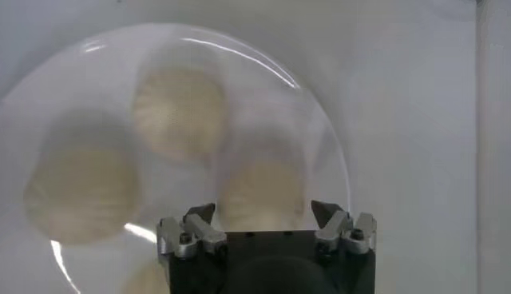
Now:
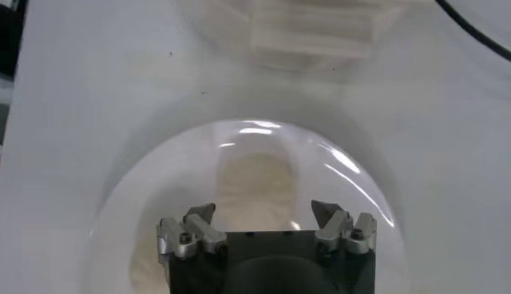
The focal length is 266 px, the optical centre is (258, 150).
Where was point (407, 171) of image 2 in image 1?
[352, 91]
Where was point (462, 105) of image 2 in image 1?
[410, 23]
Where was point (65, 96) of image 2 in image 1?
out of view
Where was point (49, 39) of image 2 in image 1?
out of view
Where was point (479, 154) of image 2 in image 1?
[425, 75]
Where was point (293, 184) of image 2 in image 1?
[226, 102]
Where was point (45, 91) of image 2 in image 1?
out of view
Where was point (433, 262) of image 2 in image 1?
[377, 184]
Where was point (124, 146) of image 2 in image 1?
[19, 59]
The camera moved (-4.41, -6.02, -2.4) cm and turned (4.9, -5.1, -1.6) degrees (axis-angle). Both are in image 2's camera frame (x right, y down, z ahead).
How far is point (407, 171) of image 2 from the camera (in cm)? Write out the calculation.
Same point in image 1: (352, 91)
Lens distortion: small
Corrected for the turn = (352, 91) rotated by (-4.9, 5.1, 1.6) degrees = (379, 116)
Disparity in y = 116 − 171 = -55 px
Pixels from centre = 116 − 150 = -34 px
Depth = (focal length × move down − pixels from centre × move ahead) / disparity = (266 × (-6.02) − (-34) × (-2.4)) / (-55) = (-1601.32 − 81.6) / (-55) = -1682.92 / (-55) = 30.6 cm
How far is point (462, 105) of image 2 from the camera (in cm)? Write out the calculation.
Same point in image 1: (410, 23)
Lens distortion: small
Corrected for the turn = (410, 23) rotated by (-4.9, 5.1, 1.6) degrees = (440, 48)
Disparity in y = 48 − 105 = -57 px
Pixels from centre = 48 − 150 = -102 px
Depth = (focal length × move down − pixels from centre × move ahead) / disparity = (266 × (-6.02) − (-102) × (-2.4)) / (-57) = (-1601.32 − 244.8) / (-57) = -1846.12 / (-57) = 32.4 cm
